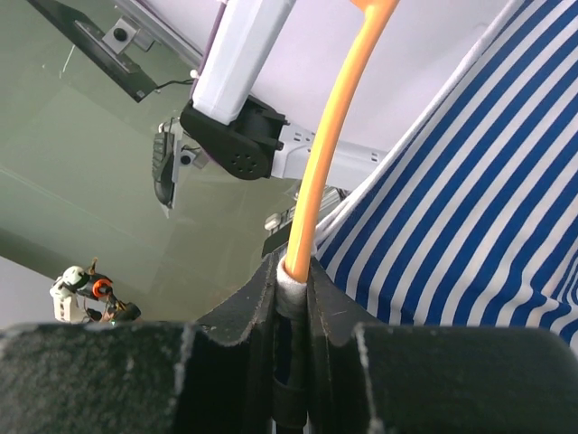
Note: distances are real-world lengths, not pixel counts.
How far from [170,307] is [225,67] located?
1.886 m

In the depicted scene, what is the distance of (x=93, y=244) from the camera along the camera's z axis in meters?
1.649

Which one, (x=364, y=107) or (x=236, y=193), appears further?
(x=236, y=193)

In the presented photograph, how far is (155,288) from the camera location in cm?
189.1

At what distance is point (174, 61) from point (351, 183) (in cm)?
49.8

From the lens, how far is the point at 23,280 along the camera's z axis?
5.496 feet

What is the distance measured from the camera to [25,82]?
111.0 centimetres

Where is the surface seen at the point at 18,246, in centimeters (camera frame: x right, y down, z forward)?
(-134.6, 13.1, 171.0)

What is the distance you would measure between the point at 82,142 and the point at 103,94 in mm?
211

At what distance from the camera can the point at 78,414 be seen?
0.030m

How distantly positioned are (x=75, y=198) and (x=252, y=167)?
1.283 metres

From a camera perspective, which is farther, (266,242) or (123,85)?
(266,242)

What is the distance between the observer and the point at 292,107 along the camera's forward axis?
776mm

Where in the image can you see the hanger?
[339, 117]

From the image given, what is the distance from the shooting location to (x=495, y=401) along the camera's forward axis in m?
0.030

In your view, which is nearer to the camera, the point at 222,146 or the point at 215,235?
the point at 222,146

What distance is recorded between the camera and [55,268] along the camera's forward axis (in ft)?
5.985

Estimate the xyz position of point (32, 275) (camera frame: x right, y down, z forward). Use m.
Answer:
(-1.277, 0.273, 1.712)
